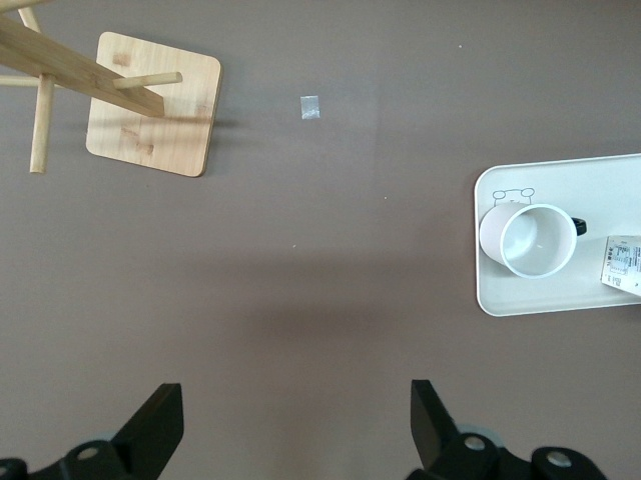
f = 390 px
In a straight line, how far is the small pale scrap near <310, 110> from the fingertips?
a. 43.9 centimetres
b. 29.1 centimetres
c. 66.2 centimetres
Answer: a
